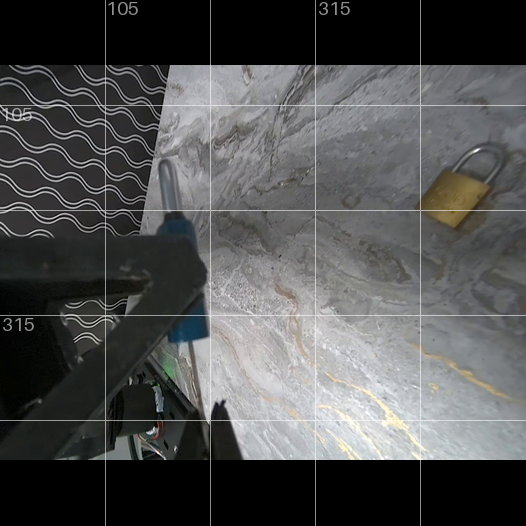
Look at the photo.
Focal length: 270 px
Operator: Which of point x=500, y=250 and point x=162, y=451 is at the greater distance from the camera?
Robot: point x=162, y=451
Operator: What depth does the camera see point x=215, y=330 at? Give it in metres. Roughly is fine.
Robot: 0.32
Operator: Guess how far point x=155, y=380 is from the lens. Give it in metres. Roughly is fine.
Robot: 0.38
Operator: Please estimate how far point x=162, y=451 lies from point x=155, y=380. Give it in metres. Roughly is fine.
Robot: 0.09
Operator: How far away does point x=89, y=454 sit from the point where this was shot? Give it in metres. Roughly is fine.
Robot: 0.27
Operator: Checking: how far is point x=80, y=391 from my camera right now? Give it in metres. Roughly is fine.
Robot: 0.05
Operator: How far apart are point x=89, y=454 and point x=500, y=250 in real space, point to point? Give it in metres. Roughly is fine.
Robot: 0.40
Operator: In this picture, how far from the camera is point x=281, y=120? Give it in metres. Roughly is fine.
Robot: 0.30
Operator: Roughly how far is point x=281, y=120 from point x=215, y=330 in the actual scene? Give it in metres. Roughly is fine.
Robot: 0.23
